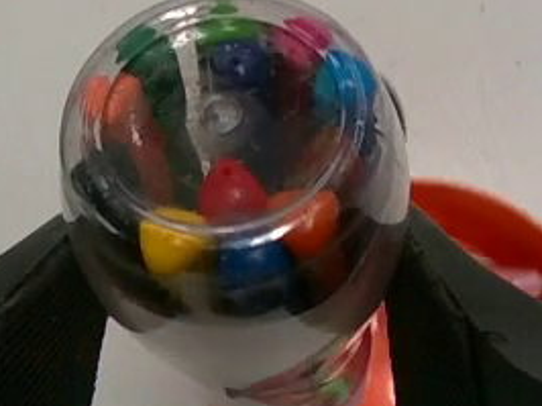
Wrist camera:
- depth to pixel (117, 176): 11cm
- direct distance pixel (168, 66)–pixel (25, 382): 5cm
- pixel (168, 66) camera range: 11cm
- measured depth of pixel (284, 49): 11cm
